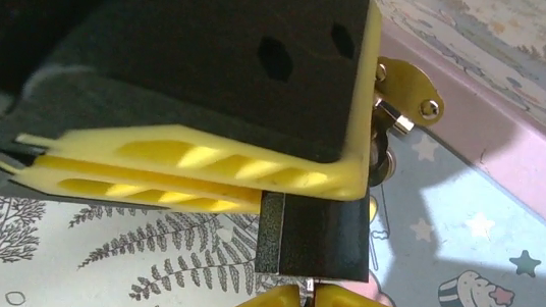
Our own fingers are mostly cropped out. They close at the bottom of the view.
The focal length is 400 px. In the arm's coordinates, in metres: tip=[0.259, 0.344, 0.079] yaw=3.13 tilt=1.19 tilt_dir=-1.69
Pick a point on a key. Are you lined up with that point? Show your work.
Key: pixel (311, 287)
Spot straight below the gripper: (307, 306)
Gap right in the picture ≈ -0.001 m
Gap up in the picture ≈ 0.001 m
Picture right, in the arm's axes = (cos(yaw), sin(yaw)) = (cos(3.13), sin(3.13)) = (-1.000, 0.012)
Picture up, in the arm's axes = (-sin(yaw), cos(yaw)) = (-0.012, -1.000)
Move = gap right × picture right + gap up × picture up = -0.001 × (-1.000, 0.012) + 0.001 × (-0.012, -1.000) = (0.001, -0.001) m
Goal = tip + move = (0.259, 0.344) + (0.001, -0.001) = (0.260, 0.343) m
Distance to move = √(0.001² + (-0.001)²) = 0.001 m
Lined up (within 0.02 m)? 0.001 < 0.02, so yes
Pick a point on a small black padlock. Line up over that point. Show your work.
Small black padlock: pixel (315, 237)
Spot straight below the gripper: (307, 306)
Gap right in the picture ≈ -0.004 m
Gap up in the picture ≈ 0.006 m
Picture right, in the arm's axes = (cos(yaw), sin(yaw)) = (cos(3.13), sin(3.13)) = (-1.000, 0.012)
Picture up, in the arm's axes = (-sin(yaw), cos(yaw)) = (-0.012, -1.000)
Move = gap right × picture right + gap up × picture up = -0.004 × (-1.000, 0.012) + 0.006 × (-0.012, -1.000) = (0.004, -0.006) m
Goal = tip + move = (0.259, 0.344) + (0.004, -0.006) = (0.263, 0.338) m
Distance to move = √(0.004² + (-0.006)²) = 0.007 m
Lined up before moving (within 0.02 m)? 0.007 < 0.02, so yes
